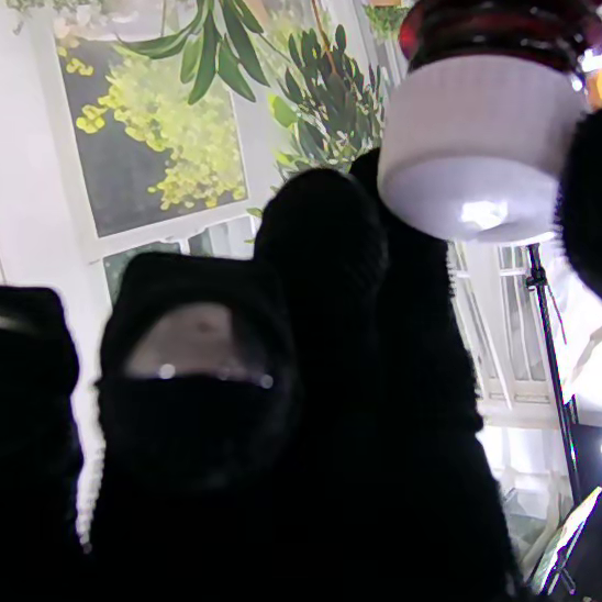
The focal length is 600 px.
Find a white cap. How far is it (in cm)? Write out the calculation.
Pixel: (483, 110)
Opposite edges: (448, 238), (502, 56)
Apparent size = √((502 − 448)² + (238 − 56)²) = 190 px
Physical size ≈ 2.8 cm
Distance from the camera = focal length × physical size ÷ apparent size = 600 × 2.8 ÷ 190 = 8.8 cm
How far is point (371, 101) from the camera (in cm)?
94.1
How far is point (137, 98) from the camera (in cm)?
57.1
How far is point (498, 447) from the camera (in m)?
1.139
